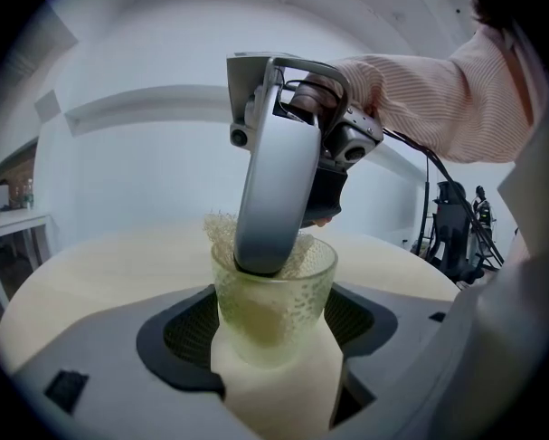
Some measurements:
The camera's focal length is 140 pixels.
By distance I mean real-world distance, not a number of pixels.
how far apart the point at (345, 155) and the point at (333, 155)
1.1 cm.
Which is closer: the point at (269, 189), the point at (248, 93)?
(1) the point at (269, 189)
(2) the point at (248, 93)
(1) the point at (269, 189)
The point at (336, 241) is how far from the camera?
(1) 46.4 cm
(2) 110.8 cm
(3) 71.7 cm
(1) 46.4 cm
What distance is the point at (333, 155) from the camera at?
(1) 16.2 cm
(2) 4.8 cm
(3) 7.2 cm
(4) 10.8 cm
(4) 10.8 cm
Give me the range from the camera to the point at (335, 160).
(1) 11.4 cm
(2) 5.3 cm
(1) 11.4 cm
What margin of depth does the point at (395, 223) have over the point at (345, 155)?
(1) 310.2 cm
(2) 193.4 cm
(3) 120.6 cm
(3) 120.6 cm
